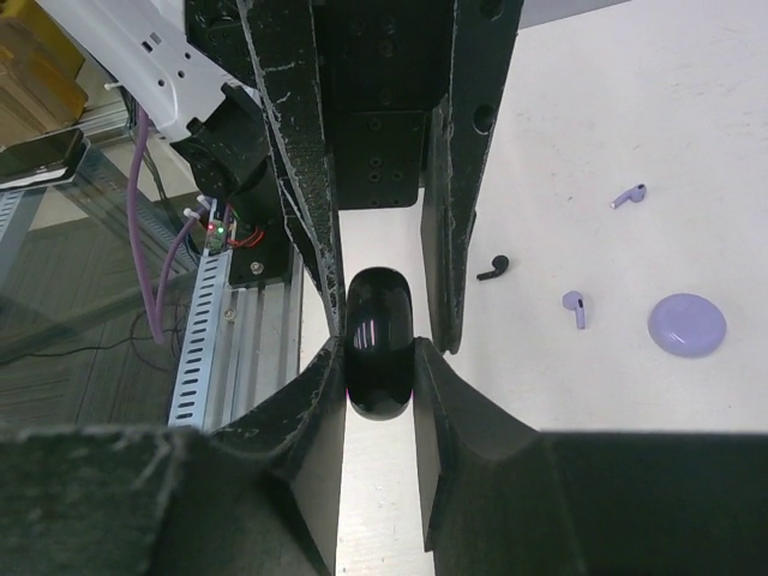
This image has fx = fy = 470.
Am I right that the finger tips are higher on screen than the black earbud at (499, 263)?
No.

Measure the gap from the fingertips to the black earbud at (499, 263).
Close to 293 millimeters.

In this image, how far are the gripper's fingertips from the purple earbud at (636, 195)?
Distance is 370 millimeters.

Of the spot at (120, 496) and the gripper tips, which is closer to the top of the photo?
The gripper tips are nearer the top of the photo than the spot at (120, 496).

